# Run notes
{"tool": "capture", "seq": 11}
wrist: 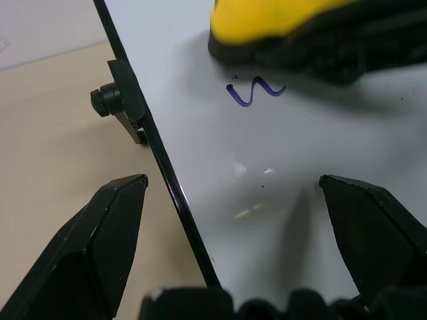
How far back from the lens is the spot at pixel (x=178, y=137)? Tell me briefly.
The depth of the spot at pixel (x=178, y=137) is 11.3 cm.
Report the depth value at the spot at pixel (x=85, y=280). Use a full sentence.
The range from the camera to the spot at pixel (x=85, y=280) is 6.1 cm.
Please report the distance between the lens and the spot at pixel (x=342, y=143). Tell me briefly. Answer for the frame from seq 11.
The spot at pixel (x=342, y=143) sits 12.0 cm from the camera.
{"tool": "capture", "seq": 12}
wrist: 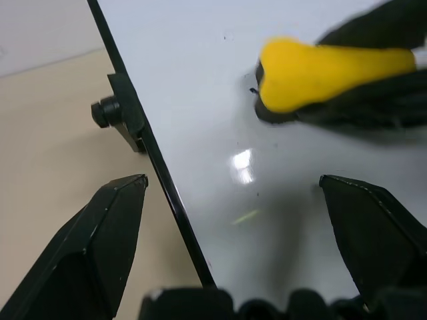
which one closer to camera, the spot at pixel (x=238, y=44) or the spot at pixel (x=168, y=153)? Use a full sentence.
Of the spot at pixel (x=238, y=44) and the spot at pixel (x=168, y=153), the one in front from the camera's view is the spot at pixel (x=168, y=153).
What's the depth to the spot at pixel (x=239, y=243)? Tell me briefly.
The depth of the spot at pixel (x=239, y=243) is 10.5 cm.
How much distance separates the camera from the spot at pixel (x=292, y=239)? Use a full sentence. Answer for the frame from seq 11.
The distance between the lens and the spot at pixel (x=292, y=239) is 10.6 cm.
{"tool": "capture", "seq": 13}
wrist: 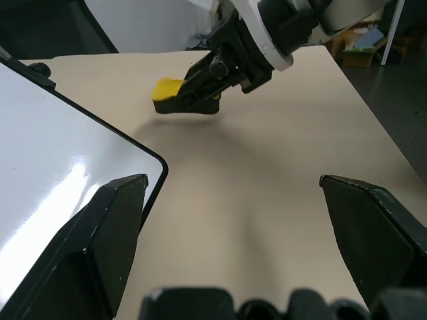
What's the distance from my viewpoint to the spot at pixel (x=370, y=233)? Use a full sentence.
The estimated depth of the spot at pixel (x=370, y=233) from the camera is 7.1 cm.
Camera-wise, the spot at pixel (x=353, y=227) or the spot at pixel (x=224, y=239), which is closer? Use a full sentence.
Comparing the spot at pixel (x=353, y=227) with the spot at pixel (x=224, y=239), the nearer to the camera is the spot at pixel (x=353, y=227).
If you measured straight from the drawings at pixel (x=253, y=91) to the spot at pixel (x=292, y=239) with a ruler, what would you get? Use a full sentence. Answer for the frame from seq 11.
A straight line from the drawings at pixel (x=253, y=91) to the spot at pixel (x=292, y=239) would be 6.8 cm long.
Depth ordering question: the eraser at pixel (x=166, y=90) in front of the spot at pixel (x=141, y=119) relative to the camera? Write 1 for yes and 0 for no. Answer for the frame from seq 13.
1
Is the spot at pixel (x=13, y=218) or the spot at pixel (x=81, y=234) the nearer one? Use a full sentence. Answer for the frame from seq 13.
Of the spot at pixel (x=13, y=218) and the spot at pixel (x=81, y=234), the one in front from the camera's view is the spot at pixel (x=81, y=234).
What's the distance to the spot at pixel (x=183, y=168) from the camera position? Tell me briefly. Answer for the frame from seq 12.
The spot at pixel (x=183, y=168) sits 11.4 cm from the camera.
